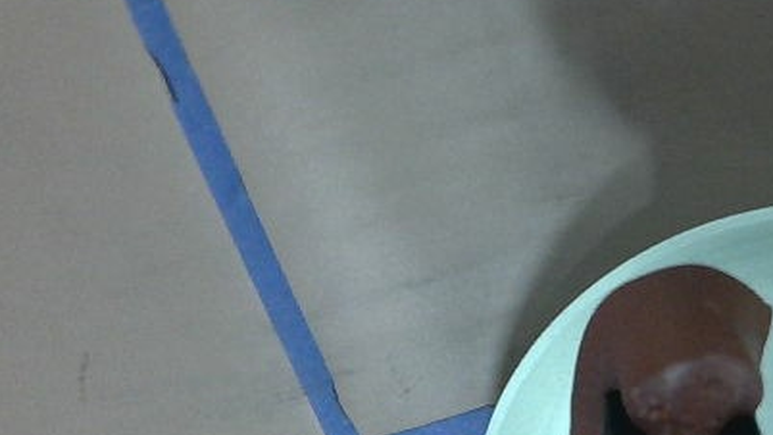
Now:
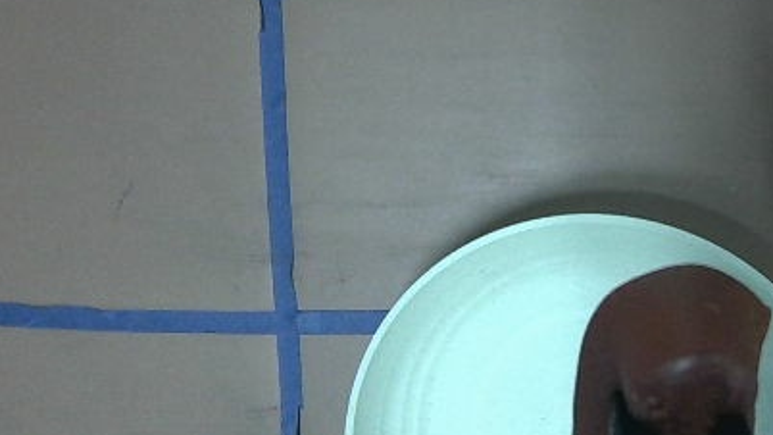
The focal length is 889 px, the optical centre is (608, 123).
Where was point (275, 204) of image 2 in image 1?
[283, 323]
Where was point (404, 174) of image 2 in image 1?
[440, 231]
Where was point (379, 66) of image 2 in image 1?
[354, 99]
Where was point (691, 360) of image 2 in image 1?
moved
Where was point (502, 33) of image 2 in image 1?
out of view
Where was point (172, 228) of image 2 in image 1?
[161, 392]
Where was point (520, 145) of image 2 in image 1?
[584, 144]
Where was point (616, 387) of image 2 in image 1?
on the gripper
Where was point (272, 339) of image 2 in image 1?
out of view
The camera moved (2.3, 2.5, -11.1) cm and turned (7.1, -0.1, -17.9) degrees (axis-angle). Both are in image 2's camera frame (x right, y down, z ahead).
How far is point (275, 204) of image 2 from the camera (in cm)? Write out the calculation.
In image 1: (283, 323)
Lens distortion: small
With the camera's turn undone = (283, 323) rotated by (-7.1, 0.1, 17.9) degrees = (211, 326)
Disparity in y = 326 - 204 = 122 px
Pixels from centre = 326 - 123 = 203 px
Depth = (focal length * move down - pixels from centre * move ahead) / disparity = (889 * 2.5 - 203 * (-11.1)) / 122 = (2222.5 - (-2253.3)) / 122 = 4475.8 / 122 = 36.7 cm
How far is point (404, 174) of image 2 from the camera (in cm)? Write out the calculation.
In image 1: (440, 231)
Lens distortion: small
With the camera's turn undone = (440, 231) rotated by (-7.1, 0.1, 17.9) degrees = (396, 285)
Disparity in y = 285 - 174 = 111 px
Pixels from centre = 285 - 123 = 162 px
Depth = (focal length * move down - pixels from centre * move ahead) / disparity = (889 * 2.5 - 162 * (-11.1)) / 111 = (2222.5 - (-1798.2)) / 111 = 4020.7 / 111 = 36.2 cm
